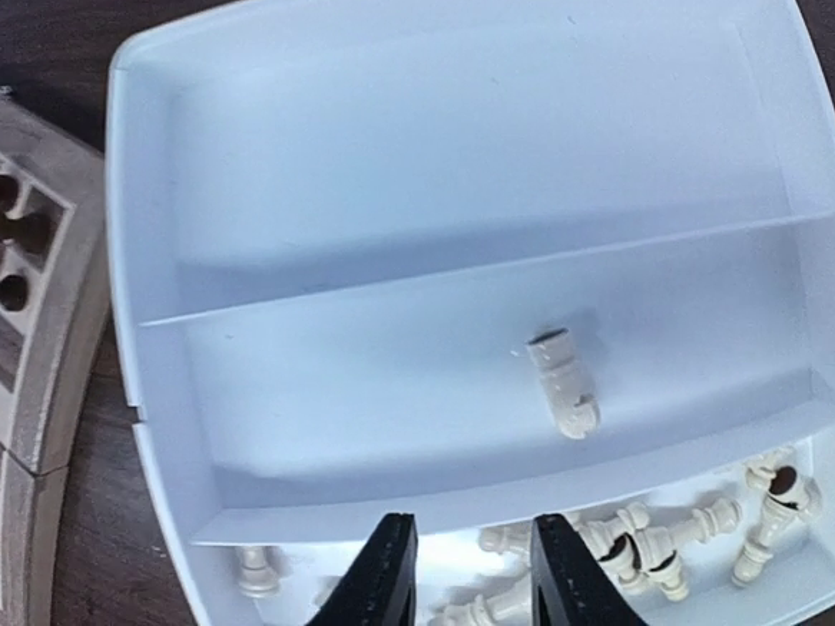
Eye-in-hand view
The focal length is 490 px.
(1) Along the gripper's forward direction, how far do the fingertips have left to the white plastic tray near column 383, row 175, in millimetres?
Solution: Approximately 113 millimetres.
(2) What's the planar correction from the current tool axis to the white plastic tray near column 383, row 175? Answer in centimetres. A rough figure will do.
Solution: 3 centimetres left; 5 centimetres up.
